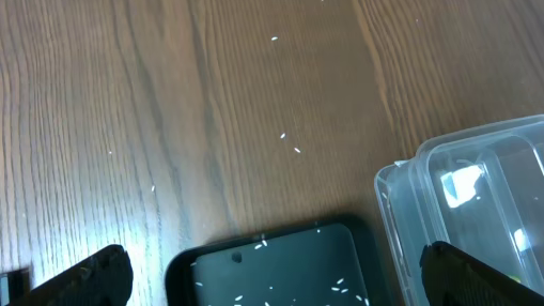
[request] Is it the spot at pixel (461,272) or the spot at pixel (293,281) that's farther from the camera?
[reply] The spot at pixel (293,281)
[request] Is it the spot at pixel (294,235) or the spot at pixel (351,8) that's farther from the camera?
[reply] The spot at pixel (351,8)
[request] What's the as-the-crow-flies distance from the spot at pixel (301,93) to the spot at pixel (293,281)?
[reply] Approx. 19.0 cm
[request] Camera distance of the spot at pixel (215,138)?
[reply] Approx. 35.6 cm
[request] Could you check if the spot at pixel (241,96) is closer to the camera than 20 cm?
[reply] No
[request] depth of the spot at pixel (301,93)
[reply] Approx. 37.1 cm
